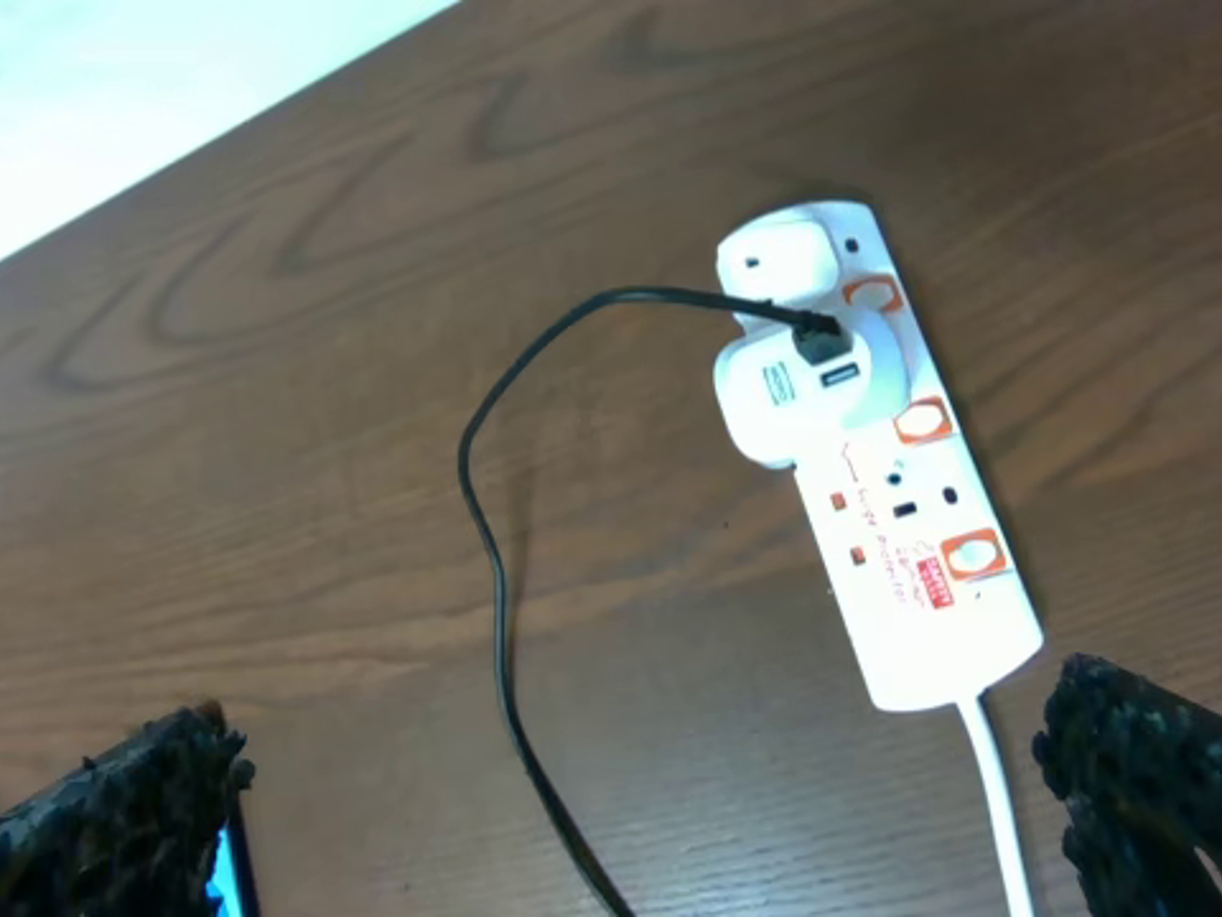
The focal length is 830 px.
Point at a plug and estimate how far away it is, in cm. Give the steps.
Location: (798, 383)
Edge pixels: (724, 419), (896, 341)
Size in the image = √((896 − 724)² + (419 − 341)²) = 189 px
Real size ≈ 6.8 cm
Distance from the camera = focal length × real size / size in the image = 830 × 6.8 / 189 = 29.9 cm
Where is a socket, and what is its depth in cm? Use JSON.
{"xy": [930, 551], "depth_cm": 30.9}
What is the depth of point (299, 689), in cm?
43.2
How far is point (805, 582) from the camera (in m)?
0.347
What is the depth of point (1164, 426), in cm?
31.0
